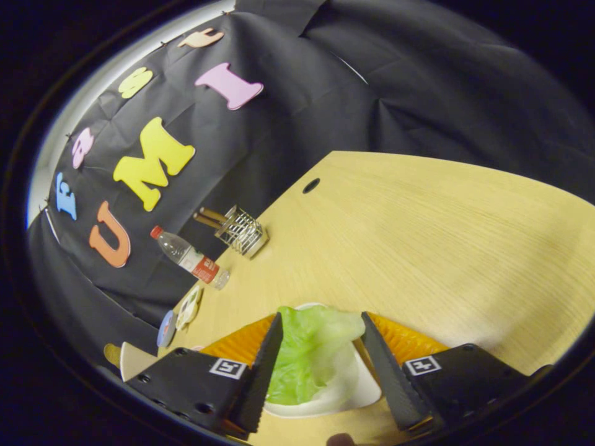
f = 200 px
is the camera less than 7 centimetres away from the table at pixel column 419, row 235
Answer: no
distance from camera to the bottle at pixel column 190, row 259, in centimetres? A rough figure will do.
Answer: about 42 centimetres
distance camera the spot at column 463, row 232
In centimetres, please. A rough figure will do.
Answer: about 14 centimetres
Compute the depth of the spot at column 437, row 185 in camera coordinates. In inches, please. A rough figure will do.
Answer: about 8 inches
